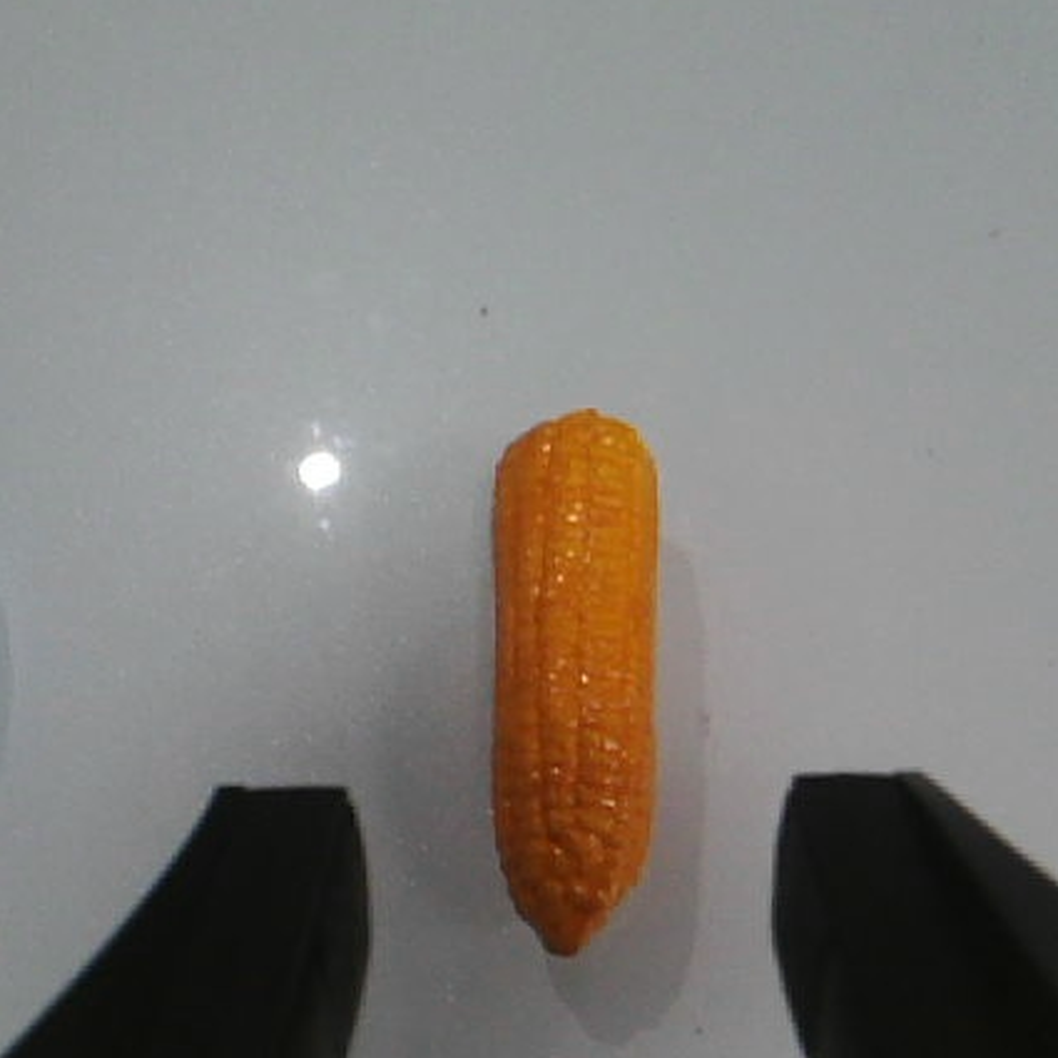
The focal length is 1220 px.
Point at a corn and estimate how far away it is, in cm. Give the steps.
Position in the image: (576, 481)
Edge pixels: (568, 954), (577, 412)
Span in the image = √((577 - 568)² + (954 - 412)²) = 542 px
True span ≈ 13.5 cm
Depth = focal length × true span / span in the image = 1220 × 13.5 / 542 = 30.4 cm
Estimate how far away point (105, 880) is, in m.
0.32
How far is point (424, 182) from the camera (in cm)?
41.3
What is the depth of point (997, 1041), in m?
0.08
